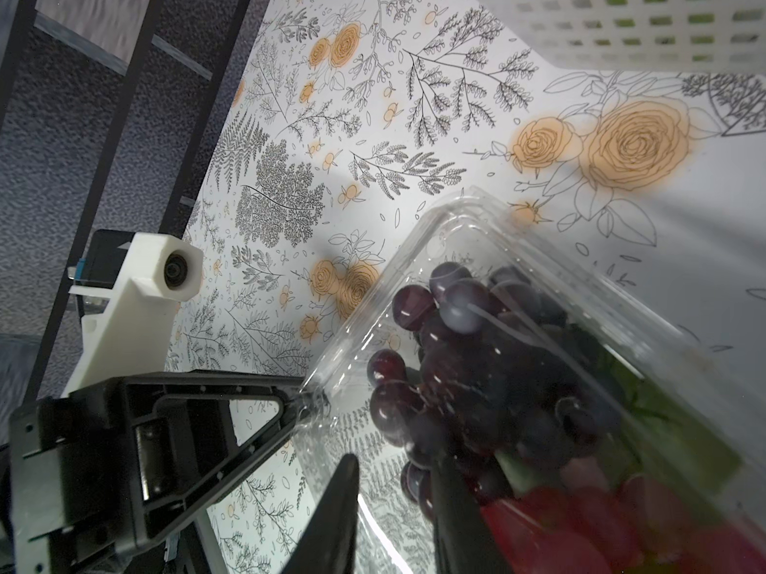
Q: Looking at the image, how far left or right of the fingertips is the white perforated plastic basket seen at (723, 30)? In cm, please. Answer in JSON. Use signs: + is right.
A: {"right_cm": 10.6}
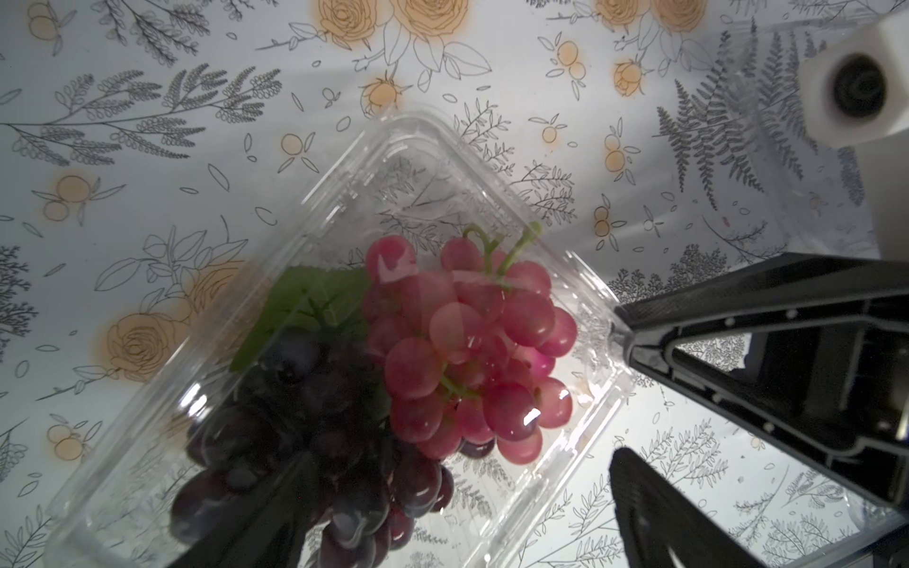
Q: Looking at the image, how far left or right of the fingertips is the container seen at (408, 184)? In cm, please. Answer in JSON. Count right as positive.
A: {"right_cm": -2.6}
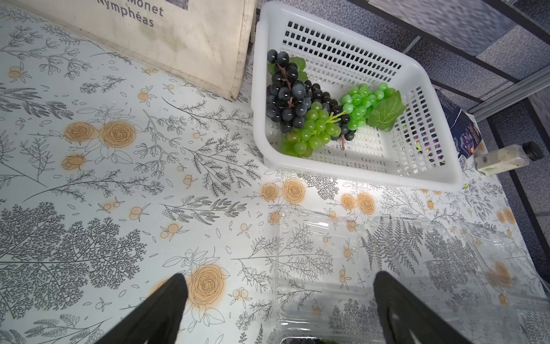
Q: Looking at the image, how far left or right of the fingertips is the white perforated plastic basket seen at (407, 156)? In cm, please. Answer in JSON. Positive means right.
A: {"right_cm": 25.6}
